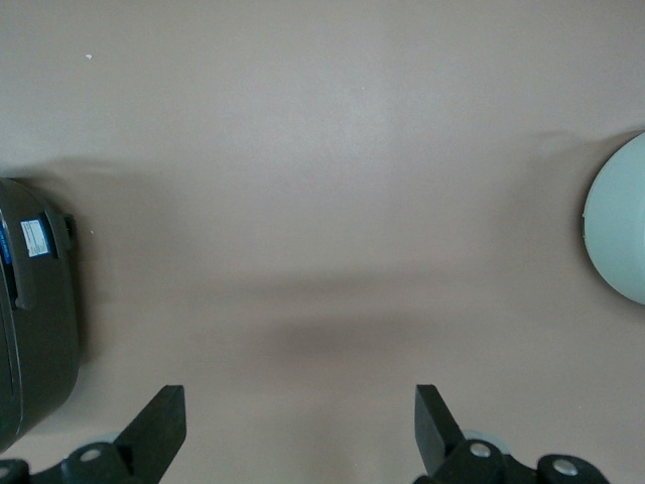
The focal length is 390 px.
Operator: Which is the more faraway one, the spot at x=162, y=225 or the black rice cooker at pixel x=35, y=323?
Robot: spot at x=162, y=225
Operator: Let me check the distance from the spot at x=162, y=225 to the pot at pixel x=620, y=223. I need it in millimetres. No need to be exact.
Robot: 595
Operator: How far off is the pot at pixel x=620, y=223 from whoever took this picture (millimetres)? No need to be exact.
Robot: 454
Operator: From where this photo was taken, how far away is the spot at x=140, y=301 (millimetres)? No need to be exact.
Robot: 588
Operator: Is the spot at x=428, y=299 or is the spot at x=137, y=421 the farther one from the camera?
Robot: spot at x=428, y=299
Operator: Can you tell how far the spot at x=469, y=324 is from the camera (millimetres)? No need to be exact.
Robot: 572
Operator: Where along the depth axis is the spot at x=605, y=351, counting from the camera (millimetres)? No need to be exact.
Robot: 569
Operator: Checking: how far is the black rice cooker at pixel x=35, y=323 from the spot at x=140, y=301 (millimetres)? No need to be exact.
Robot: 138
